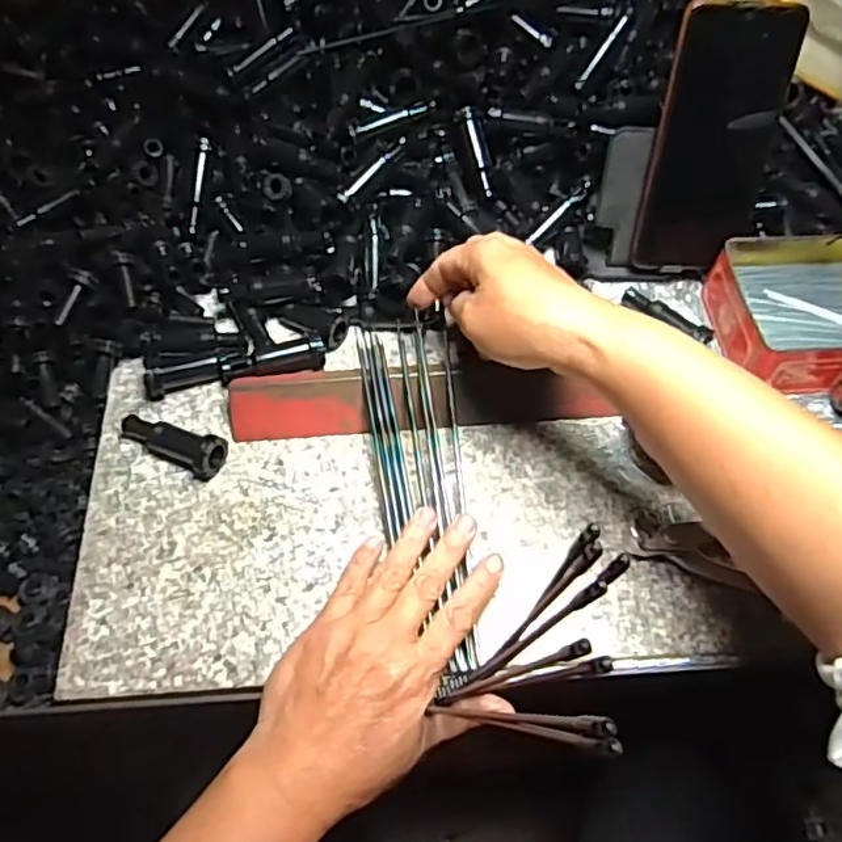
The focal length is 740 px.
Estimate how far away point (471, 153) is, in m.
0.541
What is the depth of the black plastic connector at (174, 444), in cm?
44.9
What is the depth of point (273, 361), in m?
0.467
